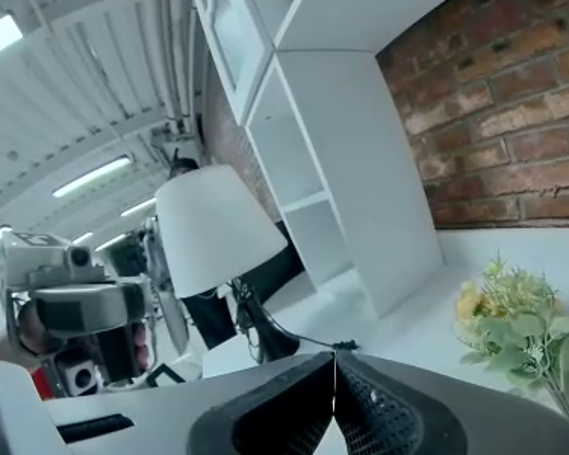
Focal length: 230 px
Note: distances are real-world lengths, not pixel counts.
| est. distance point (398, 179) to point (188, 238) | 379 millimetres. |
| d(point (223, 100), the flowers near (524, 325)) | 2210 millimetres. |
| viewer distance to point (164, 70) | 1685 millimetres. |
